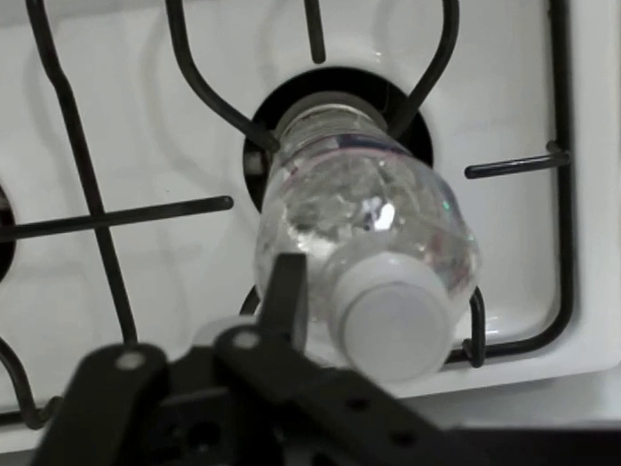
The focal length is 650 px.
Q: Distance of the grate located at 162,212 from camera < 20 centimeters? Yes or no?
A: No.
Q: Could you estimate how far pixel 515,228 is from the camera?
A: 34.3 centimeters.
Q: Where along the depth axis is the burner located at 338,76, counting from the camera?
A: 33.1 centimeters.
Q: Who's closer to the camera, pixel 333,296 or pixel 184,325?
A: Pixel 333,296.
